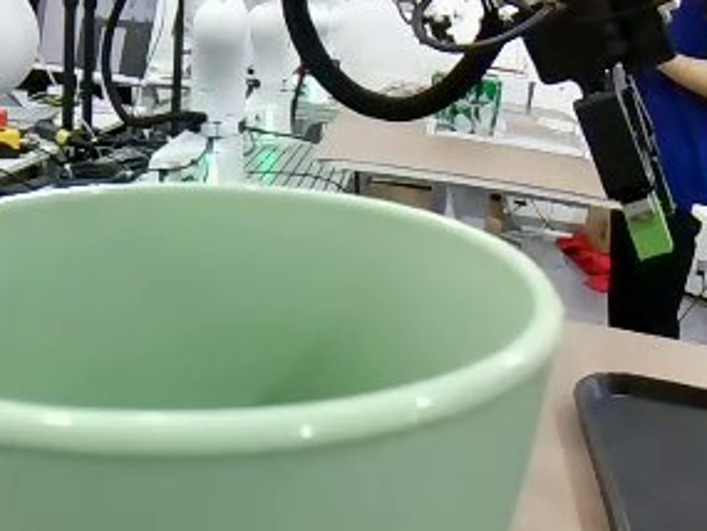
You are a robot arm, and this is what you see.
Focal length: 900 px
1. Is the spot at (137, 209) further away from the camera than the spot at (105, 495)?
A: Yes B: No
A
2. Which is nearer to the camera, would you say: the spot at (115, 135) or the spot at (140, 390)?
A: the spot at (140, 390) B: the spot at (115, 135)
A
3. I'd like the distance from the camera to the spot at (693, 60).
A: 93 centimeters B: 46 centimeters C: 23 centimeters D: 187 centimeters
D
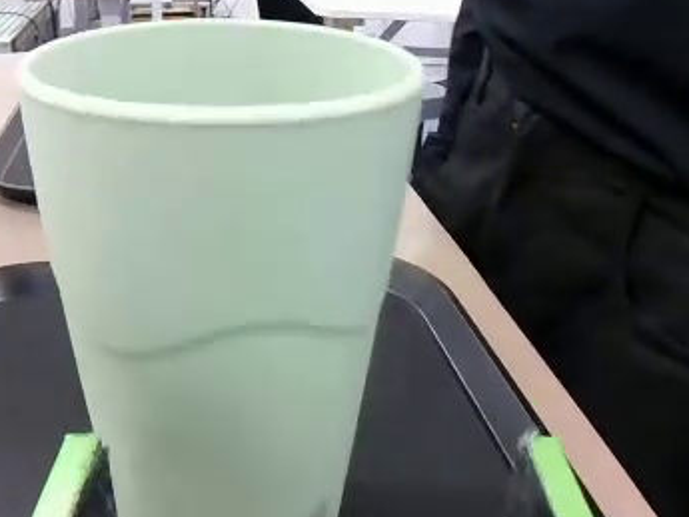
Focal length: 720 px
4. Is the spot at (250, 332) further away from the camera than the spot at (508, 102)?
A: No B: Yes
A
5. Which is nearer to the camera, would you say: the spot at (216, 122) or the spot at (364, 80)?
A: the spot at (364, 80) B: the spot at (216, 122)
B
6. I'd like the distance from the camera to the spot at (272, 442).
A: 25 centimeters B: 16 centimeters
B
